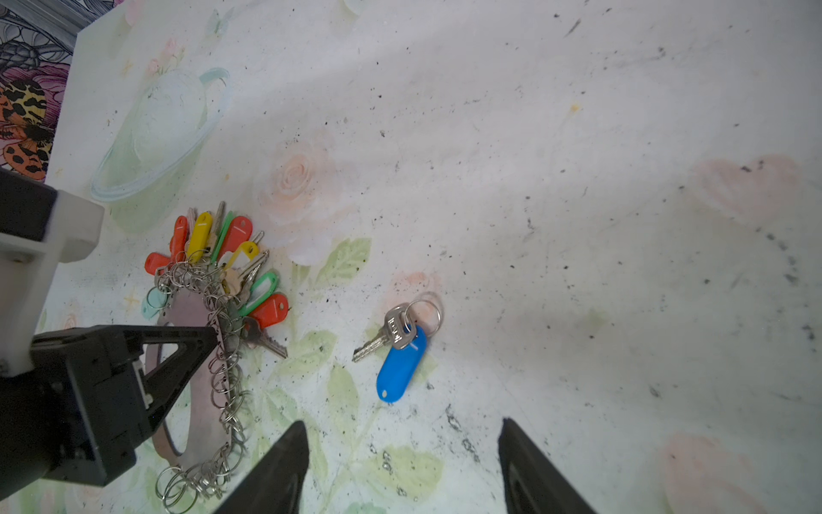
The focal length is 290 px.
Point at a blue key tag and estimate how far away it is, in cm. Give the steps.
Location: (403, 359)
Edge pixels: (387, 356), (415, 370)
Span in pixels = sqrt((415 - 387)^2 + (370 - 356)^2) = 31 px
True span: about 2.0 cm
Distance from the camera = focal length * true span / span in pixels = 290 * 2.0 / 31 = 18.7 cm
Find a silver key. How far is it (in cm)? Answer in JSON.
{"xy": [255, 336], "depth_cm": 23.9}
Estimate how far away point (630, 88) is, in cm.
16.0
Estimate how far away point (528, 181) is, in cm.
17.4
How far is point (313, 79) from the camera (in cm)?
25.9
